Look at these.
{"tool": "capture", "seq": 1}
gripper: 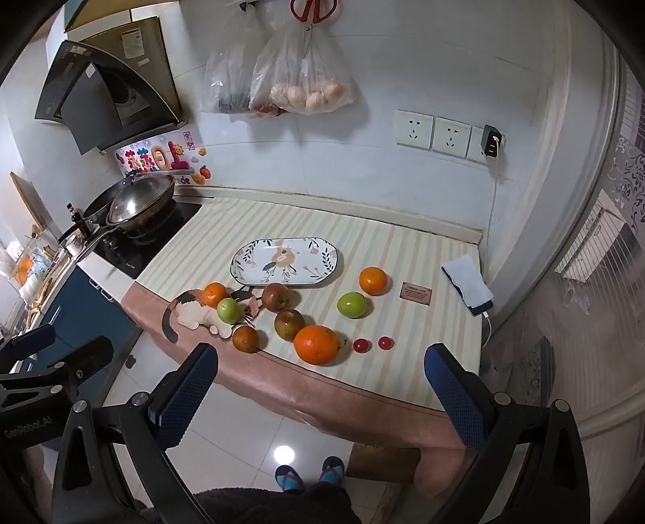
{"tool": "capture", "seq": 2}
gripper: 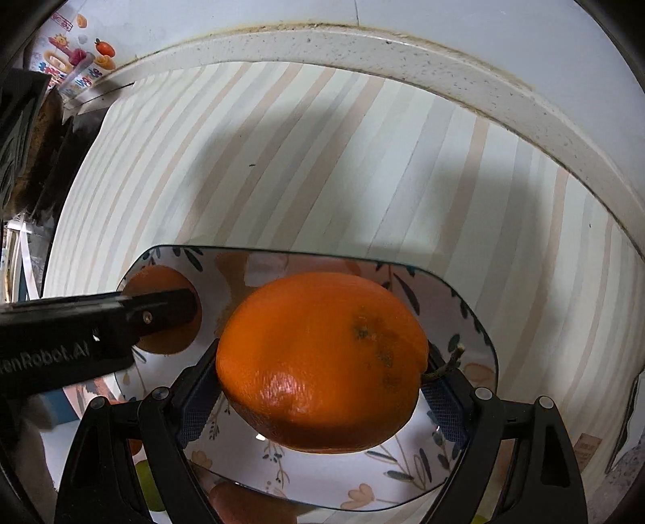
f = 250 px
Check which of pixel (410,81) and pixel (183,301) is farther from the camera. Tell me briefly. That would be pixel (410,81).
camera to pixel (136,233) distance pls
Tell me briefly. Looks like 193 millimetres.
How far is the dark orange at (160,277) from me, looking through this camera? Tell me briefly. Around 127 millimetres.
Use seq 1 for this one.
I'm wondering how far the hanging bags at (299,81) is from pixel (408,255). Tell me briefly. The distance is about 511 millimetres.
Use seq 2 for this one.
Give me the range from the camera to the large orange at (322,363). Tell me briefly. Its depth is about 68 millimetres.
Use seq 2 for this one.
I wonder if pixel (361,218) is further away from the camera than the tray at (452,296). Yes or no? yes
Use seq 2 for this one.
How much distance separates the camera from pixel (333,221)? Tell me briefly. The depth is 156 millimetres.
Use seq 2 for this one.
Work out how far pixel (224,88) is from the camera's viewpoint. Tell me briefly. About 193 millimetres.
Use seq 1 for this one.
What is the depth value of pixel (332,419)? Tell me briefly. Approximately 400 millimetres.
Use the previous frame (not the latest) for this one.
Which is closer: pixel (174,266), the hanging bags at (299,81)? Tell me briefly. The hanging bags at (299,81) is nearer the lens.
